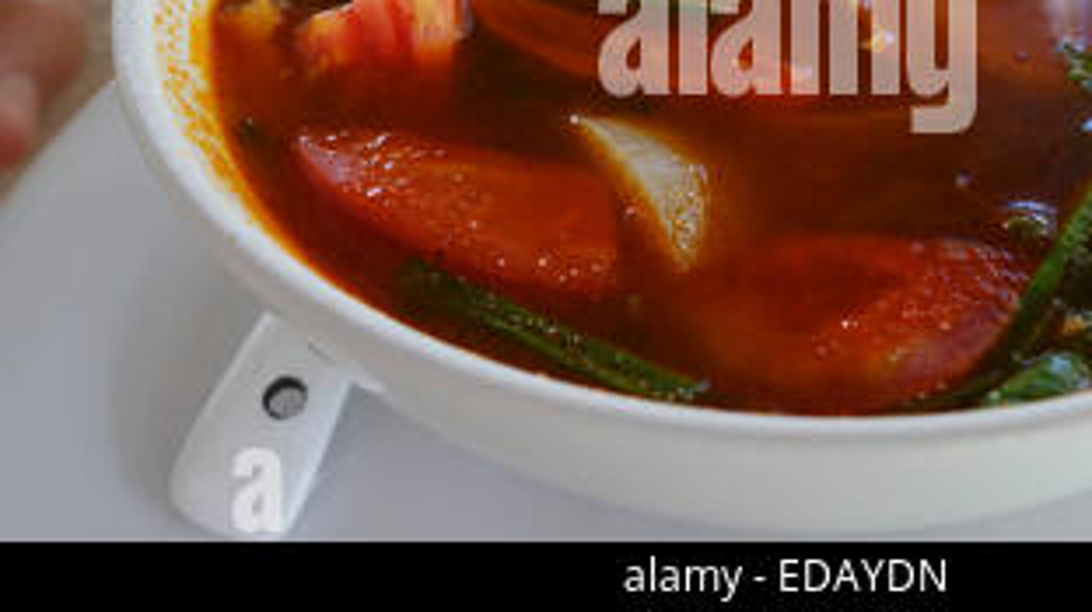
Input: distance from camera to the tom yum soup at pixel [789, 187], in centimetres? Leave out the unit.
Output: 31.8
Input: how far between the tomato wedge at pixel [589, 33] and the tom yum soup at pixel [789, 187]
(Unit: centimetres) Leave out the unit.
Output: 4.1
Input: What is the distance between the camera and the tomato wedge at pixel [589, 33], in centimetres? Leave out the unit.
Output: 33.9
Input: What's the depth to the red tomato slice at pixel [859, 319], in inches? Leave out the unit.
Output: 11.7
